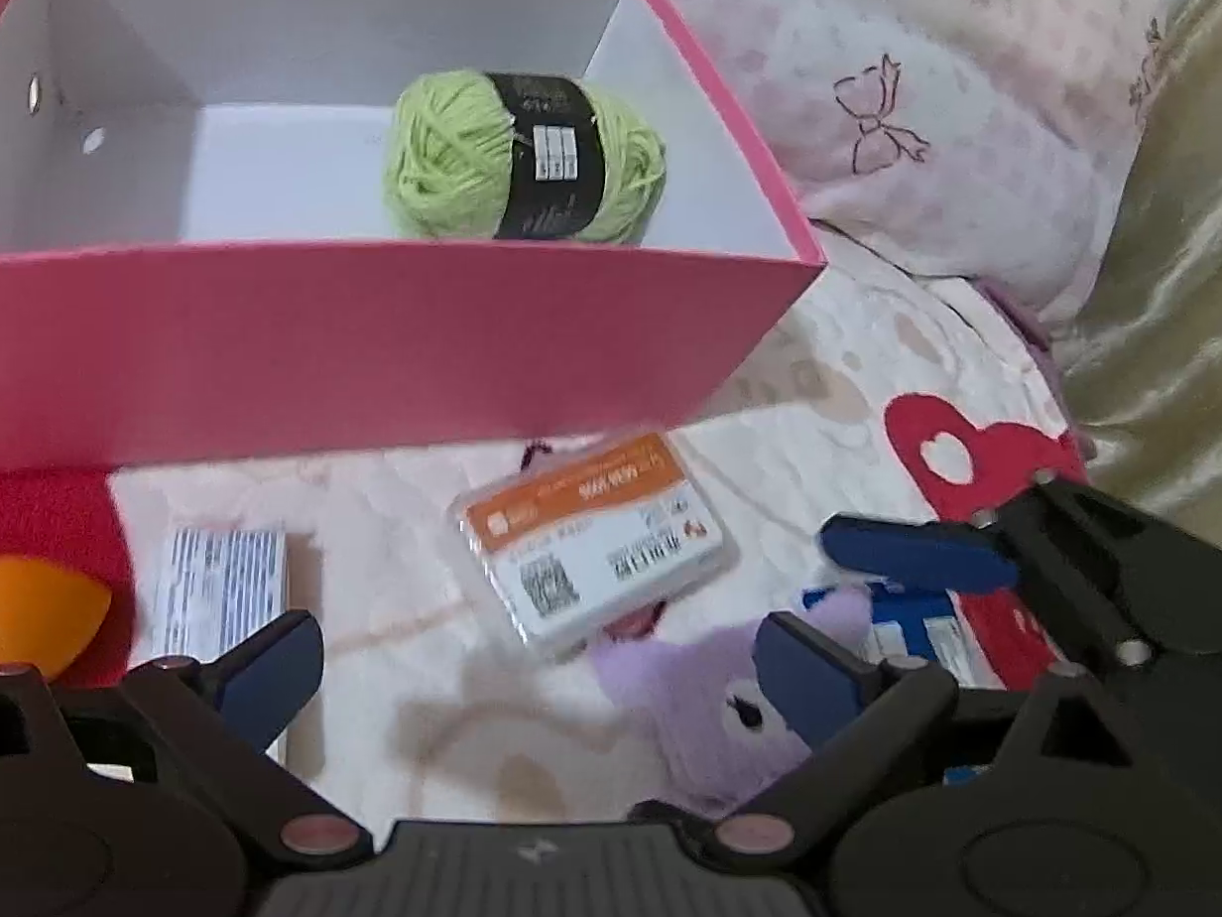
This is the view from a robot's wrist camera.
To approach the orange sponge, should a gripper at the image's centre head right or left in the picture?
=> left
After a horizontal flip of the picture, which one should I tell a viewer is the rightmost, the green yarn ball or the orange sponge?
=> the orange sponge
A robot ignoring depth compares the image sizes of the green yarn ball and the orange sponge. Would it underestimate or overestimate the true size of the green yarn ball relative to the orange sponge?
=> underestimate
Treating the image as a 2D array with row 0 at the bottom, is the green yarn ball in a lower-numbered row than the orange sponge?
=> no
